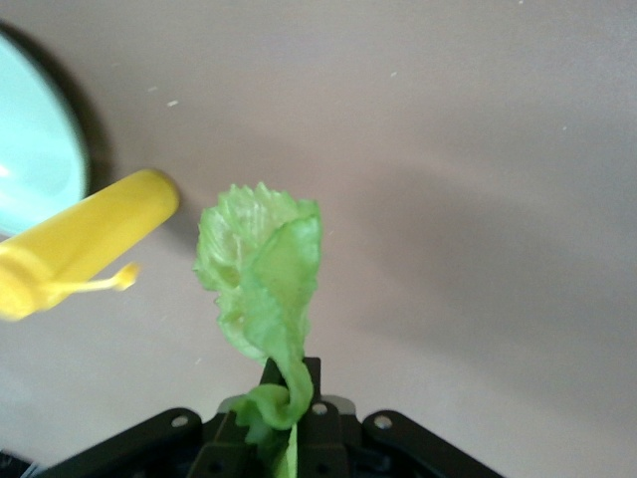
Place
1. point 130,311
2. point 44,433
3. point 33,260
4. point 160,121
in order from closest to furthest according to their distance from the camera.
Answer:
point 33,260 → point 160,121 → point 130,311 → point 44,433

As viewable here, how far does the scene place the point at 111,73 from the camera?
0.30 meters

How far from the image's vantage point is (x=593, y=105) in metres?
0.23

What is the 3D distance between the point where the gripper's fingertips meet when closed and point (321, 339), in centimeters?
22.5

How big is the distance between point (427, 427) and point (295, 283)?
13.98 inches

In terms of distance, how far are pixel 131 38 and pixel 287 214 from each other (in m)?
0.23

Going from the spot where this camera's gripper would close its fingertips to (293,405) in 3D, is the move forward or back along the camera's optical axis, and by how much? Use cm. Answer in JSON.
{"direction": "back", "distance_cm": 4.9}

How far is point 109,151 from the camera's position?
33.5 centimetres

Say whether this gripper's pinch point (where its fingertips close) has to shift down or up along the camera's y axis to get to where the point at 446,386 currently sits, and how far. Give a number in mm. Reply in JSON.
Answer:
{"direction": "down", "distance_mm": 84}

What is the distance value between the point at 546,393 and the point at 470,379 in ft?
0.22

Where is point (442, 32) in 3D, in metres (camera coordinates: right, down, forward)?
(0.074, -0.127, 0.233)

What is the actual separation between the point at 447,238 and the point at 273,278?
199 millimetres

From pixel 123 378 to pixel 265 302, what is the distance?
18.99 inches

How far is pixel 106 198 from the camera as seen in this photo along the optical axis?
0.933 ft

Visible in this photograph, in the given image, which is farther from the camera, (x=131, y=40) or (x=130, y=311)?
(x=130, y=311)

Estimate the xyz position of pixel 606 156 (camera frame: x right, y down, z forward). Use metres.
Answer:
(0.184, -0.054, 0.246)

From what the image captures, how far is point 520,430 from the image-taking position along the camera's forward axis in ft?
1.26

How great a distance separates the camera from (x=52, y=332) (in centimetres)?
49.8

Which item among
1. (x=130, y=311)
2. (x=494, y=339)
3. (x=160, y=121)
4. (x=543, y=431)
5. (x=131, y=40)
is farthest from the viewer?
(x=130, y=311)

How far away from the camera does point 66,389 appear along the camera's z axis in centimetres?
56.6

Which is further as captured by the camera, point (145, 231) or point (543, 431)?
point (543, 431)

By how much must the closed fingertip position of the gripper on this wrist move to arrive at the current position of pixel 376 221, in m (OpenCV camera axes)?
(0.055, -0.075, 0.142)

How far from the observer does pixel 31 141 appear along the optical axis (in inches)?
13.54

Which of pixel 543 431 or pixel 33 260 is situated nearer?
pixel 33 260

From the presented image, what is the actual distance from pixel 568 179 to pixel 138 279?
0.40m

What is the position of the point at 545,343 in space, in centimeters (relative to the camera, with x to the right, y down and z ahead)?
(19.2, 8.7, 32.6)

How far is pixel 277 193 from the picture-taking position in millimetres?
149
